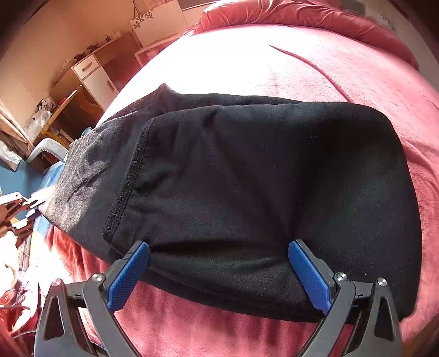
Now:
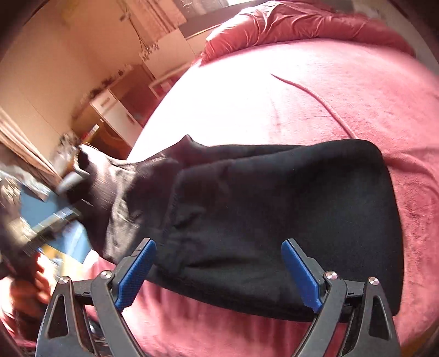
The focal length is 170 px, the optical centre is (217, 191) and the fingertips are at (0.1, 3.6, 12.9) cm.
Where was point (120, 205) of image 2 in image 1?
[78, 165]
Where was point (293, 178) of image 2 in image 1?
[304, 137]
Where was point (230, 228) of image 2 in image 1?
[215, 198]
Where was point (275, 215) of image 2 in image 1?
[275, 185]
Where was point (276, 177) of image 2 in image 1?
[282, 133]
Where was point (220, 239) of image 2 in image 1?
[201, 213]
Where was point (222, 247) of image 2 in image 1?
[204, 224]
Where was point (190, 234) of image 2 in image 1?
[157, 202]
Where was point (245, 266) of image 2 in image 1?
[235, 253]
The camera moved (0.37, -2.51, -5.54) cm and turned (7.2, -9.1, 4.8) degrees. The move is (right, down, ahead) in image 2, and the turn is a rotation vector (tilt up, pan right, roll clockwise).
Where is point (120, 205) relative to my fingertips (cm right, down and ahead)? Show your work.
Match in image 1: (78, 165)
Lens distortion: too large to triangulate
Depth ~ 25.0 cm
Right of the camera ~ -16.3 cm
Down from the camera ~ 2.4 cm
Offset = (right, down, depth) - fingertips = (-16.3, 2.4, 25.0) - (0.1, 3.6, 12.9) = (-16.4, -1.2, 12.1) cm
Between the fingers? no
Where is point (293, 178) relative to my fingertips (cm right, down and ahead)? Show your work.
Match in image 1: (304, 137)
Lens distortion: too large to triangulate
Depth ~ 15.3 cm
Right of the camera ~ 7.4 cm
Down from the camera ~ -1.2 cm
Offset = (right, down, depth) - fingertips = (7.4, -1.2, 15.3) - (0.1, 3.6, 12.9) = (7.3, -4.8, 2.4) cm
Between the fingers? no
